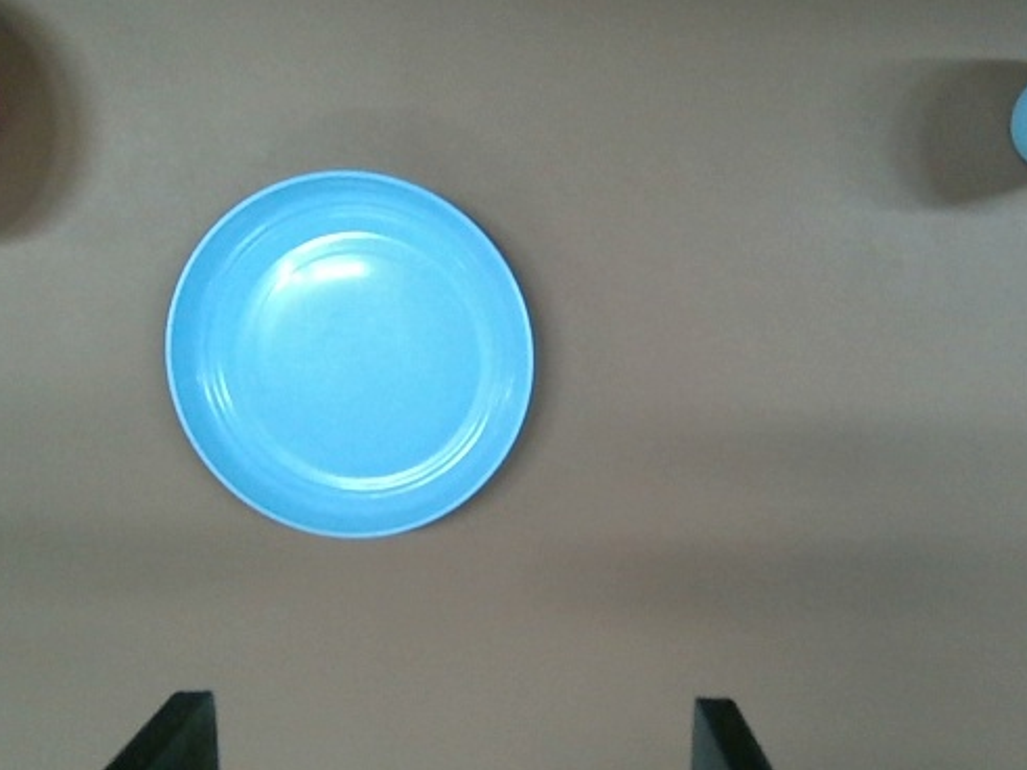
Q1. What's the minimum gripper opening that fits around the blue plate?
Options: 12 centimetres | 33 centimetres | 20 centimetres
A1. 20 centimetres

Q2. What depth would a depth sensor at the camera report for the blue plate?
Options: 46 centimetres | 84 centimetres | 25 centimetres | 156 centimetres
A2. 46 centimetres

